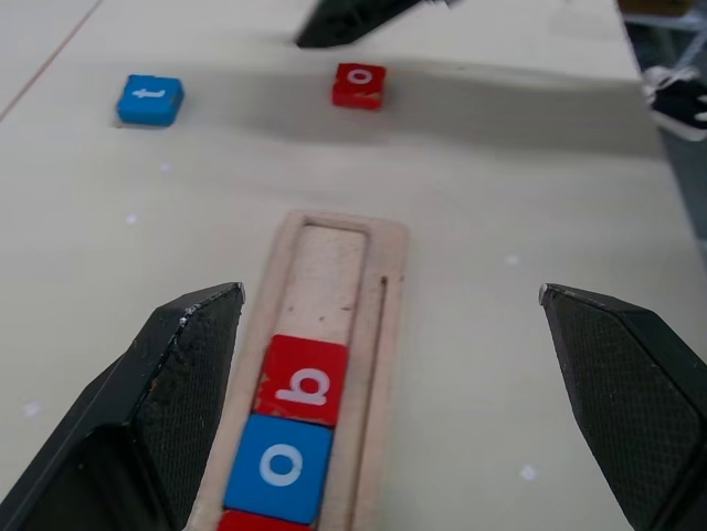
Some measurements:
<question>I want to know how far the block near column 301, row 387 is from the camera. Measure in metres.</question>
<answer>0.161 m.</answer>
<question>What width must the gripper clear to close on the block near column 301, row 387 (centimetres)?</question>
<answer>Around 3.0 cm, I'd say.</answer>
